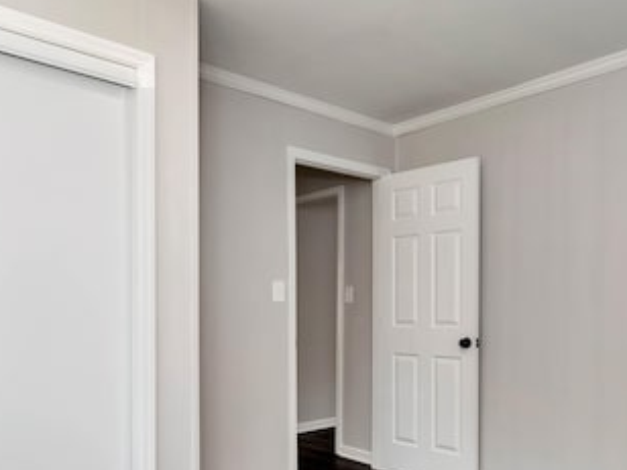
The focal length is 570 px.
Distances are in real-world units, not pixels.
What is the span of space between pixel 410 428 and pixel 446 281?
103 centimetres

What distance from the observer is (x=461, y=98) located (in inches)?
144

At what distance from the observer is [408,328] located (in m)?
3.74

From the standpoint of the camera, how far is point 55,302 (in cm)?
216

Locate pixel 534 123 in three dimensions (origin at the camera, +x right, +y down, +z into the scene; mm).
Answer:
(1304, -644, 3332)

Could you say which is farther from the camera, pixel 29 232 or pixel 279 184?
pixel 279 184

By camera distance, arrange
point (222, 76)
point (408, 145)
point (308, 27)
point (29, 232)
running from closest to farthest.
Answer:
point (29, 232) → point (308, 27) → point (222, 76) → point (408, 145)

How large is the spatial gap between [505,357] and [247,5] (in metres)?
2.36

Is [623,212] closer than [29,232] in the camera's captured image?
No

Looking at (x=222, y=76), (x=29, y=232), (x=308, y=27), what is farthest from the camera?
(x=222, y=76)

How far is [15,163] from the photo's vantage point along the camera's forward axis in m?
2.14

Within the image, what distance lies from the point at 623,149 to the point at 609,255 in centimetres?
55

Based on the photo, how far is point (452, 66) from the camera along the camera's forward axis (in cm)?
317

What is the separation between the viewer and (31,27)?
2.15 meters

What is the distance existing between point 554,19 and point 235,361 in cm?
237

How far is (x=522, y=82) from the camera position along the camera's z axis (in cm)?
336

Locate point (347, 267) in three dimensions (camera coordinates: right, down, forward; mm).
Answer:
(273, 265, 4373)

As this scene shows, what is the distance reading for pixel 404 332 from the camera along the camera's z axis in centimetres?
377

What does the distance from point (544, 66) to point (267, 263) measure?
1907mm

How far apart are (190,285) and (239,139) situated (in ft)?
4.11

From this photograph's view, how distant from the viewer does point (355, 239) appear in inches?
171

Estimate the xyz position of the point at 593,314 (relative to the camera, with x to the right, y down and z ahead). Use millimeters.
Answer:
(1517, 432, 2934)

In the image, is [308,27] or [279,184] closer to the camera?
[308,27]
